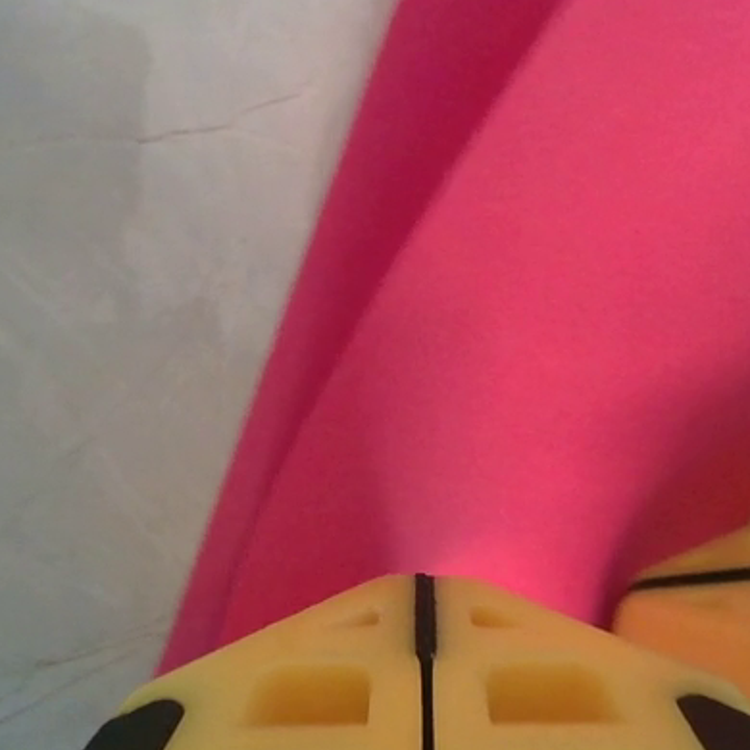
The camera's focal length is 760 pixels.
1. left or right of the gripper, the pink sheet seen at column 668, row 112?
To grasp the pink sheet seen at column 668, row 112, the jaws have to slide right.
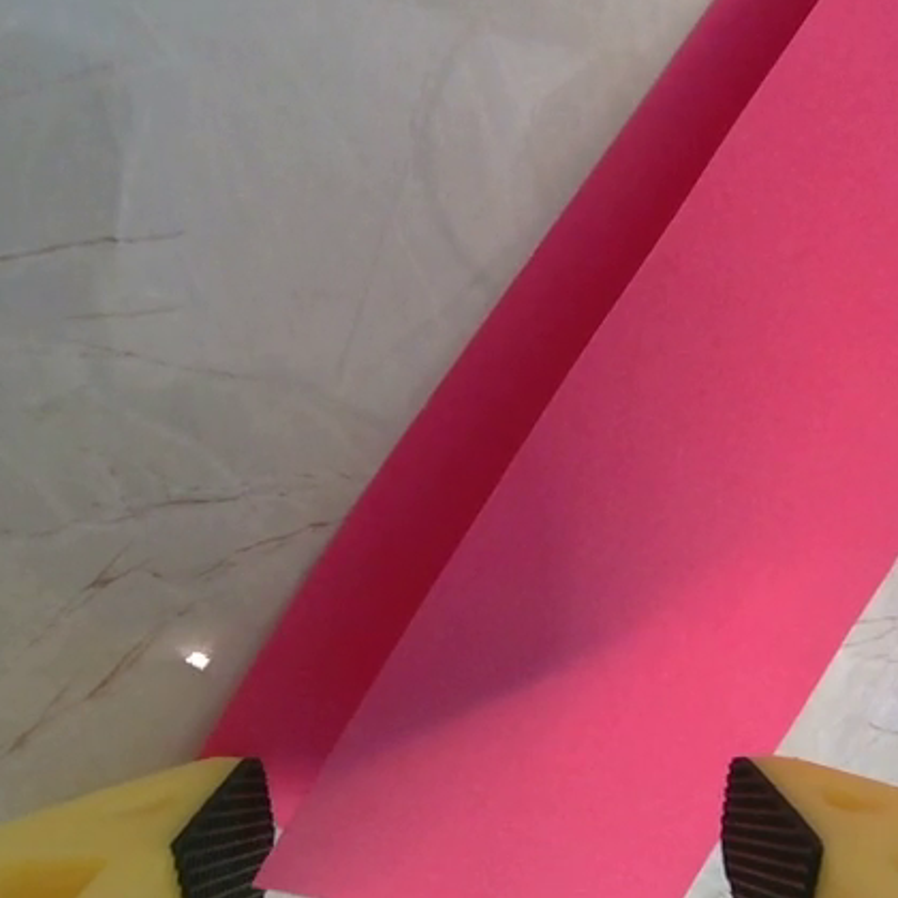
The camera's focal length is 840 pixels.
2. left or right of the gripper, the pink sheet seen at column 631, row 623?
To grasp the pink sheet seen at column 631, row 623, the jaws have to slide right.
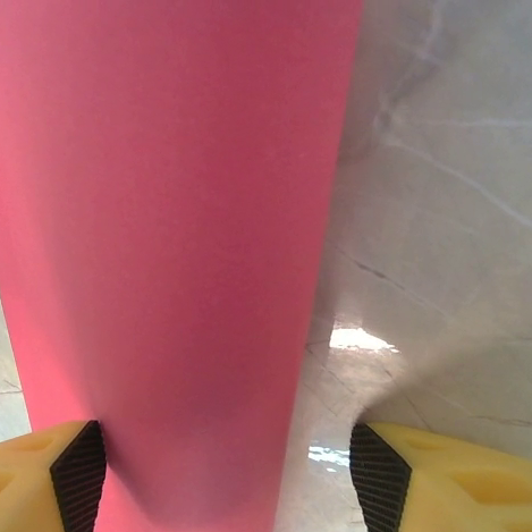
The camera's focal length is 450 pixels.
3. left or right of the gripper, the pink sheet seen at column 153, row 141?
To grasp the pink sheet seen at column 153, row 141, the jaws have to slide left.
